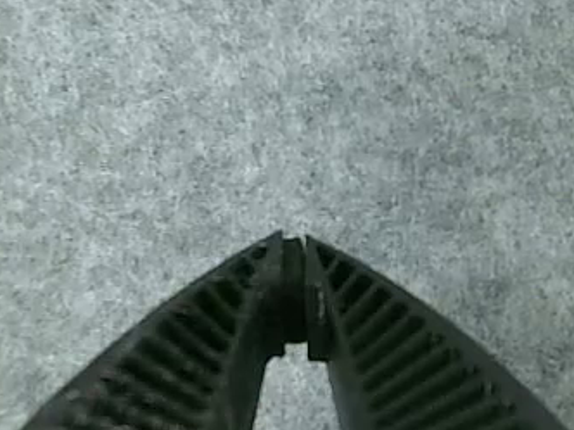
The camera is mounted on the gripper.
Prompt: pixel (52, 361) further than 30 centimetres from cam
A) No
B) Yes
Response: A) No

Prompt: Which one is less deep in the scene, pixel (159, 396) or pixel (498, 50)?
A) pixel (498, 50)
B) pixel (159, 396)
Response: B) pixel (159, 396)

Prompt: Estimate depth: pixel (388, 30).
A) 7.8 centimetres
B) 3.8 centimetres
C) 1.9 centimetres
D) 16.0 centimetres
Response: D) 16.0 centimetres

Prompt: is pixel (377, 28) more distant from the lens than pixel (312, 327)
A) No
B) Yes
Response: B) Yes

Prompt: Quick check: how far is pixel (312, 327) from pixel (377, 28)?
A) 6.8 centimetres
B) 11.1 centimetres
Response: A) 6.8 centimetres

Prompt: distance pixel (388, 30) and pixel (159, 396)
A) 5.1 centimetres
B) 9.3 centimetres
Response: B) 9.3 centimetres

